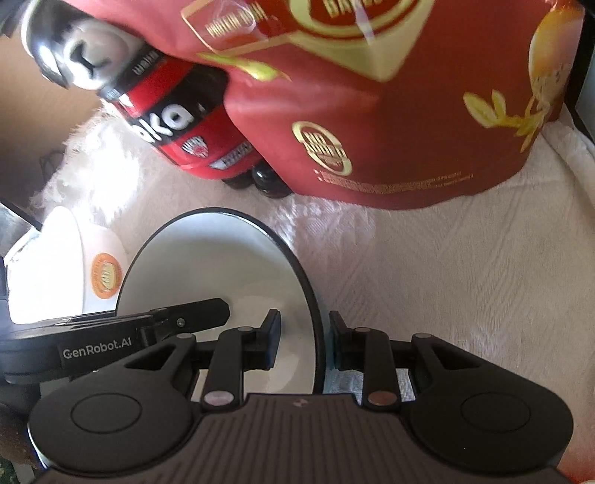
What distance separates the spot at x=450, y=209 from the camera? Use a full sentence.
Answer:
The distance between the camera and the spot at x=450, y=209 comes out to 17 cm.
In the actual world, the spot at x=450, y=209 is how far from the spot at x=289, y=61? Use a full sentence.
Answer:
The spot at x=289, y=61 lies at a distance from the spot at x=450, y=209 of about 14 cm.
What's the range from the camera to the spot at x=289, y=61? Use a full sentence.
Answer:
Seen from the camera, the spot at x=289, y=61 lies at a depth of 8 cm.
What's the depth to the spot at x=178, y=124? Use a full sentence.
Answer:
Looking through the camera, the spot at x=178, y=124 is about 13 cm away.
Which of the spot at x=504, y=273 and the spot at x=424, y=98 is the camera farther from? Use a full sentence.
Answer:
Checking the spot at x=504, y=273 against the spot at x=424, y=98, the farther from the camera turns out to be the spot at x=504, y=273.
